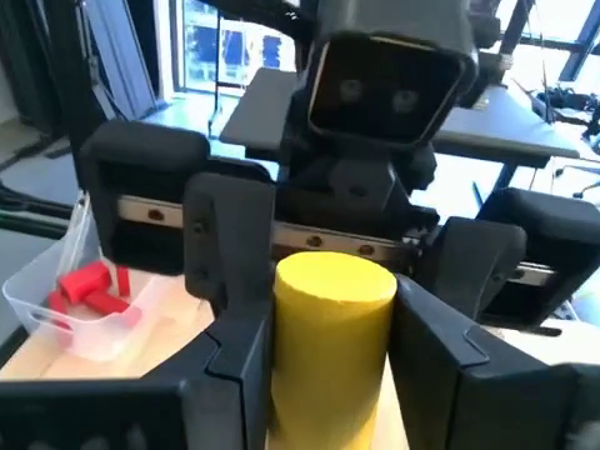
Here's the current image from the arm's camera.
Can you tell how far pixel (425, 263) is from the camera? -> Maybe 14.5 cm.
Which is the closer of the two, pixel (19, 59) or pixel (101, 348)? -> That's pixel (101, 348).
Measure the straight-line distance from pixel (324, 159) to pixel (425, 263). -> 5.2 cm
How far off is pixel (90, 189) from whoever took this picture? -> Its depth is about 13.9 cm.
